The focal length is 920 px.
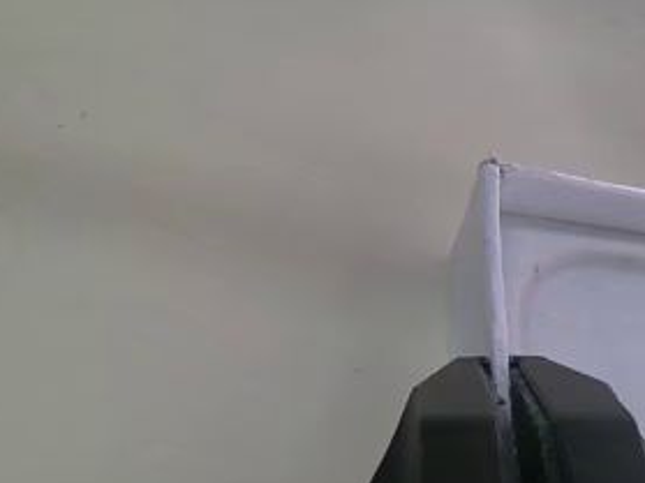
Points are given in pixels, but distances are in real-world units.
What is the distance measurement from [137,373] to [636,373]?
62mm

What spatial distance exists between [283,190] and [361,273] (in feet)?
0.06

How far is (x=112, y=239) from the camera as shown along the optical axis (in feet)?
0.42

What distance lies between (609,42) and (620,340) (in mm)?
81

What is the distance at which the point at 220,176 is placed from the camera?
0.442ft

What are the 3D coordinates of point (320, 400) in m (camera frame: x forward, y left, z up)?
(0.114, 0.000, -0.020)

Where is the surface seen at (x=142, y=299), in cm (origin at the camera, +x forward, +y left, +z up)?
(12.2, 2.3, -0.8)

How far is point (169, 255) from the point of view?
4.98 inches

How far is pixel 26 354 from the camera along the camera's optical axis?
11.5 centimetres

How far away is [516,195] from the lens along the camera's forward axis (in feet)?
0.38

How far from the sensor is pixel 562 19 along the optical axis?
174 millimetres

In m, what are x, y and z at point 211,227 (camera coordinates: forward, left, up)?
(0.129, 0.015, 0.002)

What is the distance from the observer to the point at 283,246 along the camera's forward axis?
0.418 feet

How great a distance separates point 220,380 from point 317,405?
13 mm

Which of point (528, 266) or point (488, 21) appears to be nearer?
point (528, 266)

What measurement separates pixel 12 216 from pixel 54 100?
22 mm

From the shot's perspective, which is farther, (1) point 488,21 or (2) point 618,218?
(1) point 488,21

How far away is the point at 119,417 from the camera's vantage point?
0.366ft

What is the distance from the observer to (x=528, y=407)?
7.7 centimetres
